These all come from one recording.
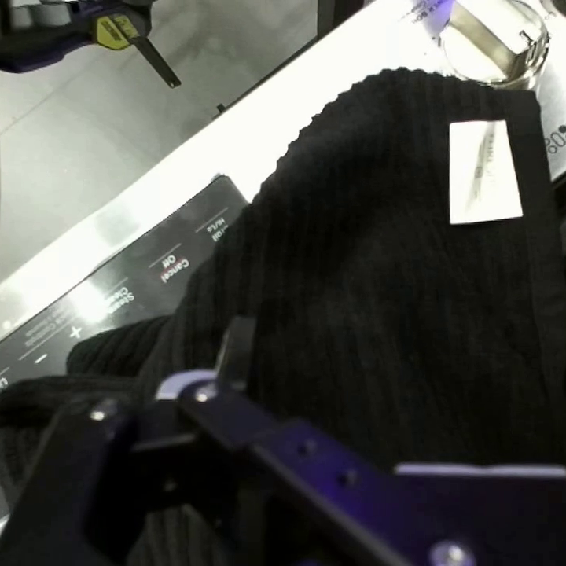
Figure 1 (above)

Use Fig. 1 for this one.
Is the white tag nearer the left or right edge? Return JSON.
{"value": "right"}
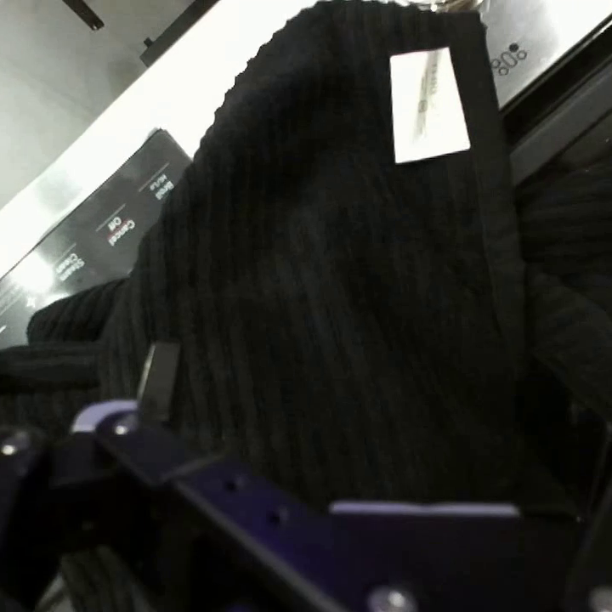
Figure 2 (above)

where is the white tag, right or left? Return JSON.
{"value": "right"}
